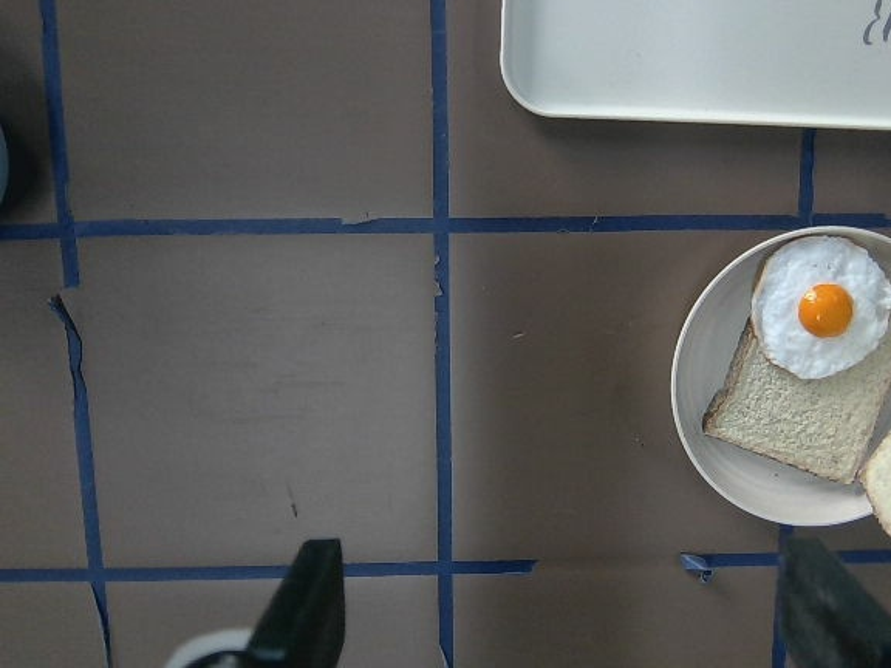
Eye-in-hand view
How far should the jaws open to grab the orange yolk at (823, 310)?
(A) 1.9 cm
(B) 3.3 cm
B
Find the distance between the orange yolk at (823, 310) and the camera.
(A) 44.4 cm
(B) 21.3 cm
A
